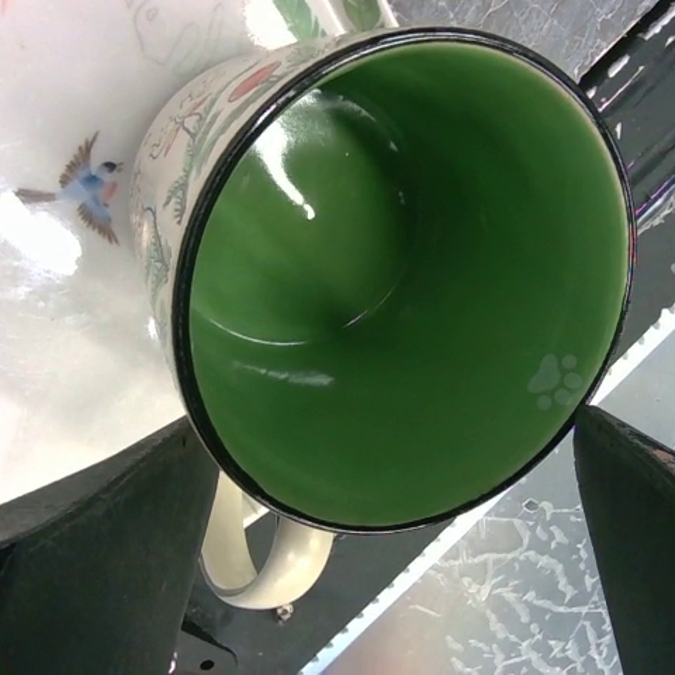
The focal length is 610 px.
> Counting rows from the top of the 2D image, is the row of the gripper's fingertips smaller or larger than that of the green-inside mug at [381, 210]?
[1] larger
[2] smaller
1
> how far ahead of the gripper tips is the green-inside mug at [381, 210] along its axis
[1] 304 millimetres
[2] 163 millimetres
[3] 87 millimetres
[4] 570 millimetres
3
